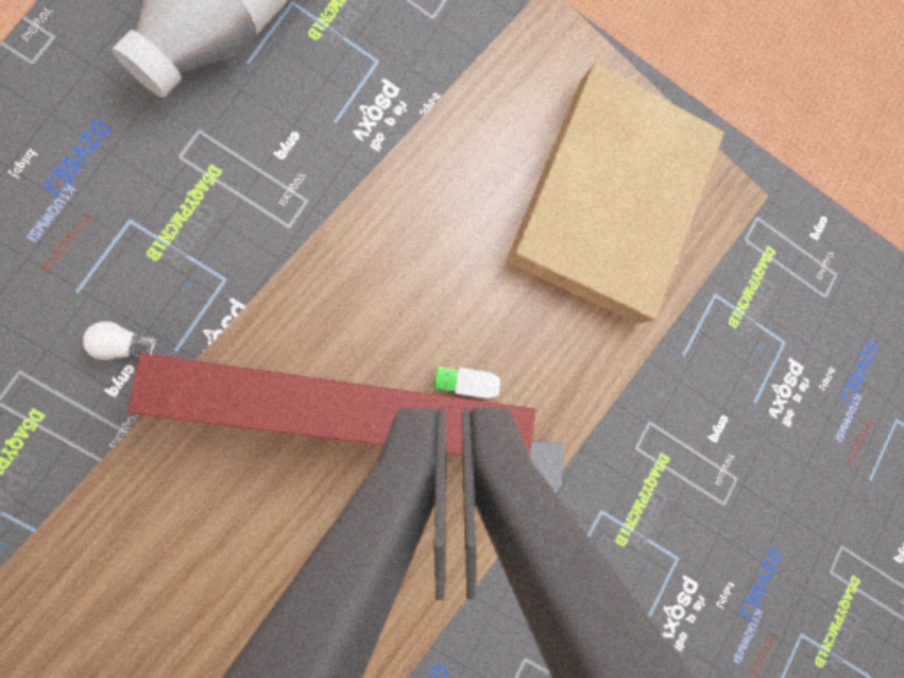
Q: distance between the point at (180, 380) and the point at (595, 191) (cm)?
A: 24.6 cm
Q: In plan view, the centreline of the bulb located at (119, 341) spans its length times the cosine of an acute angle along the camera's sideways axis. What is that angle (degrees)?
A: 9 degrees
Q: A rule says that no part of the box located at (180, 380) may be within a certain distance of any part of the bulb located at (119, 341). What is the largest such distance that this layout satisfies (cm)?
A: 0.7 cm
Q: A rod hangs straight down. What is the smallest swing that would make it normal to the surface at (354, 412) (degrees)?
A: 0 degrees
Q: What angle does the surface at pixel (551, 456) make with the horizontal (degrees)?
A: 0 degrees
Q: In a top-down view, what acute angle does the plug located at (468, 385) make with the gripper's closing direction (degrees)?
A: 9 degrees
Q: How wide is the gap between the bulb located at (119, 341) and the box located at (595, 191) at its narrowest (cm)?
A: 19.8 cm
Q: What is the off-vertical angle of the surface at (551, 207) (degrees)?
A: 90 degrees
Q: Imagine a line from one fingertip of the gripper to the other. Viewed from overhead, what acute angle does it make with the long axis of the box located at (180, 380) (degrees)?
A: 9 degrees
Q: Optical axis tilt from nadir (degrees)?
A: 12 degrees
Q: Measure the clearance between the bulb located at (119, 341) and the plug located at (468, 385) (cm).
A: 15.0 cm
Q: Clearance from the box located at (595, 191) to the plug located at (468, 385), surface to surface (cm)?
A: 6.7 cm
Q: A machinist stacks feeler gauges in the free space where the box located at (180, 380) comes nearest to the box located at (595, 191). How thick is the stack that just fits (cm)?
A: 8.0 cm
